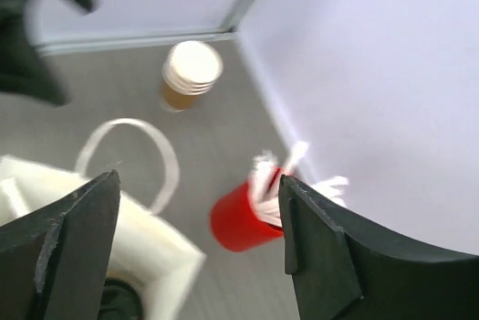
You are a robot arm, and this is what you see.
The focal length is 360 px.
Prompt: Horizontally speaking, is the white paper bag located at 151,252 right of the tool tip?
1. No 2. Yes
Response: 1

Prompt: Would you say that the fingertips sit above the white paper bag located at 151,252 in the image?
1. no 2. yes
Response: 2

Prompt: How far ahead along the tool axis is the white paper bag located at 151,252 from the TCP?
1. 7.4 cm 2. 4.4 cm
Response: 1

